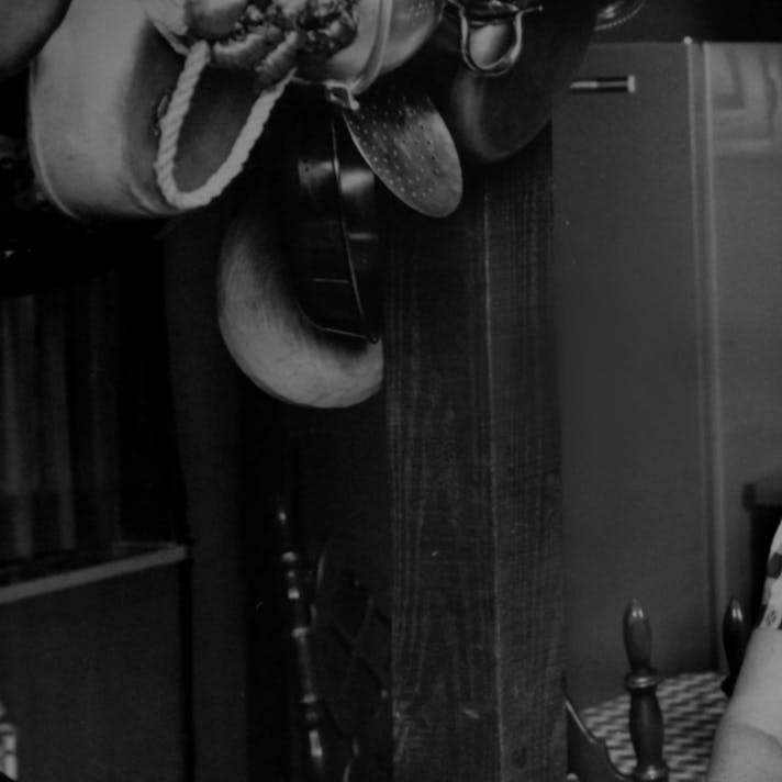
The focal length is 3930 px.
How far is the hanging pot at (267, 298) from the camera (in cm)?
318.1
